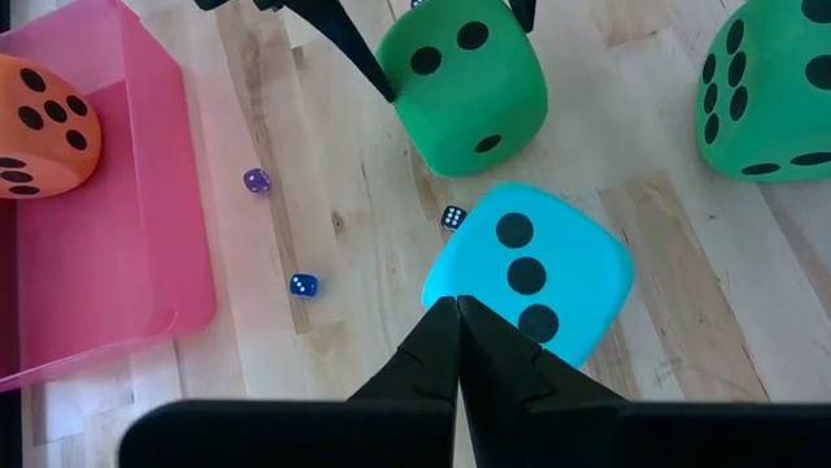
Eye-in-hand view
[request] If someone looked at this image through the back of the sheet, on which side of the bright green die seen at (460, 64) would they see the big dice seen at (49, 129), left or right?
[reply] Right.
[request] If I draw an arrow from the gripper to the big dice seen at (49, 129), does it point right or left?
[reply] Left.
